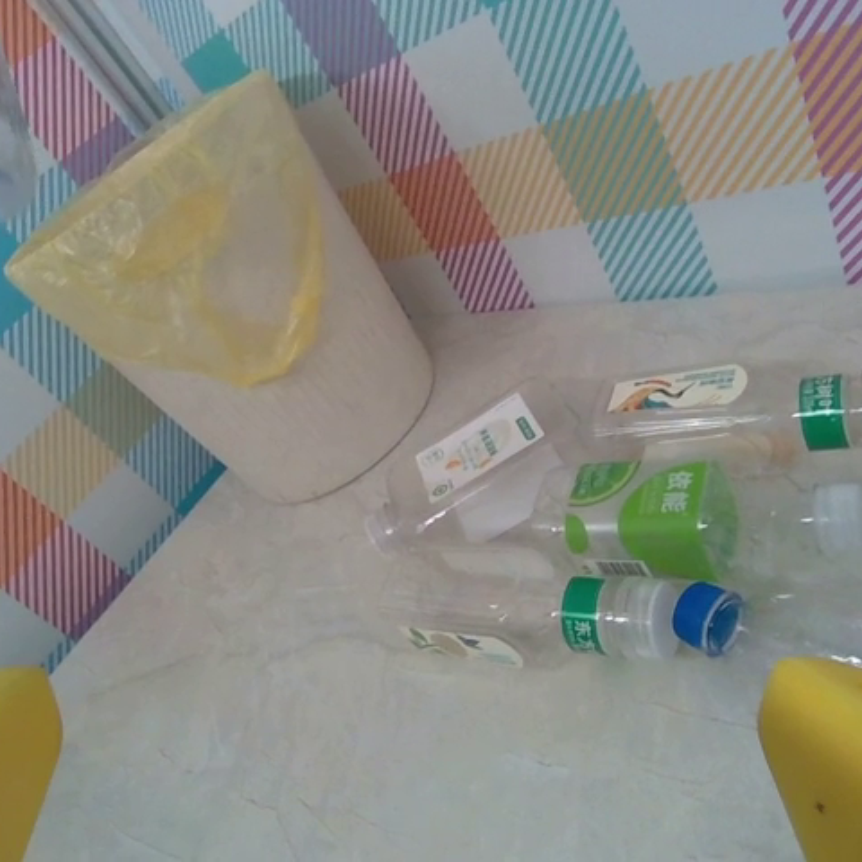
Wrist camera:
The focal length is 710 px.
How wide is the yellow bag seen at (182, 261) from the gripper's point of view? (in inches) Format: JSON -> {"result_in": 8.4}
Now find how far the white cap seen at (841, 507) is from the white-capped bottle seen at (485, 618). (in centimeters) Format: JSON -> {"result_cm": 19.1}
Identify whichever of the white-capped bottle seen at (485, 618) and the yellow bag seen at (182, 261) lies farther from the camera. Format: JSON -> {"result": "yellow bag"}
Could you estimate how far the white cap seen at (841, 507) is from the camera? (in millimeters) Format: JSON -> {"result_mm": 318}
